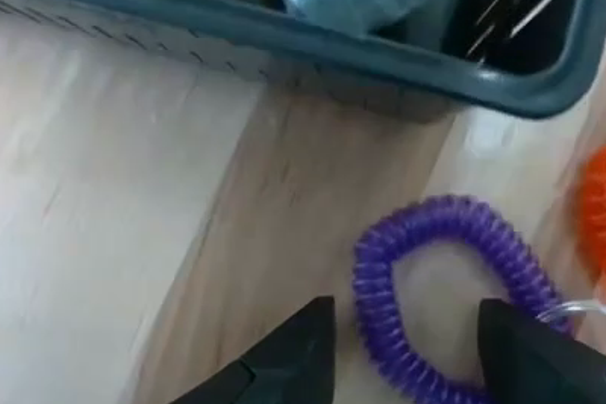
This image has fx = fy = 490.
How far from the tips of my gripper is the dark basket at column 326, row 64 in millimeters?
around 66mm
